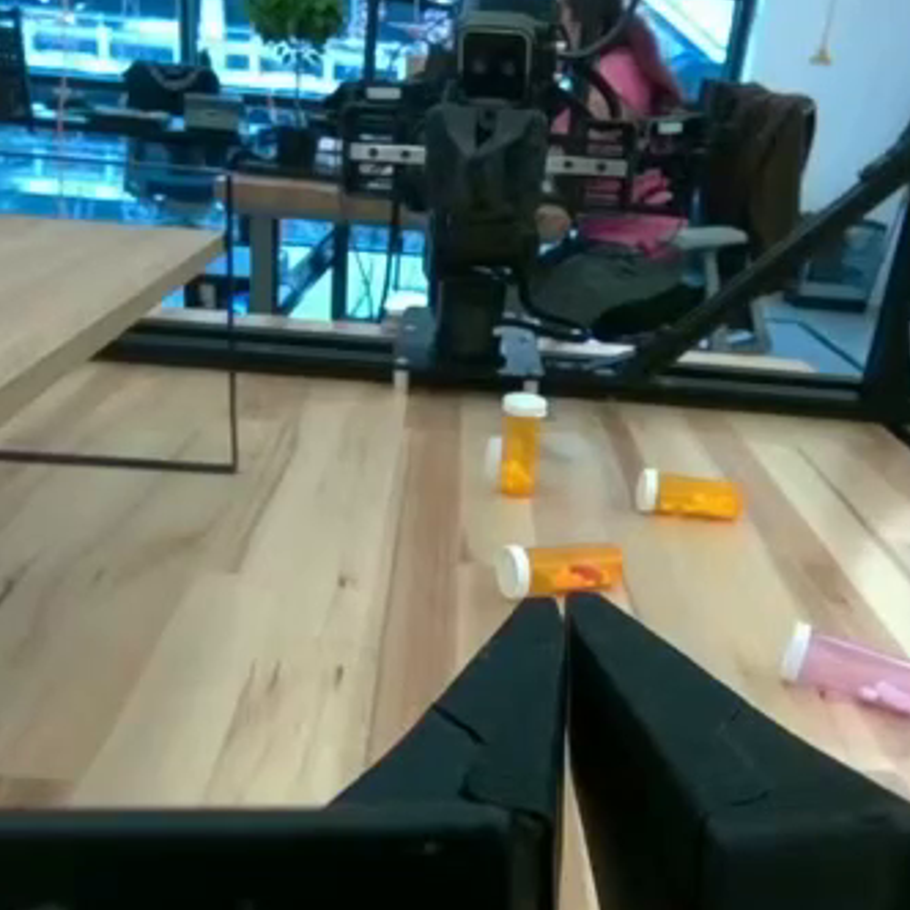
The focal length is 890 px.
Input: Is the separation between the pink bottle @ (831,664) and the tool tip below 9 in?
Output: No.
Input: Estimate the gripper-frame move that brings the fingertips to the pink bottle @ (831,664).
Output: Right 5.9 in, down 6.3 in and forward 10.0 in.
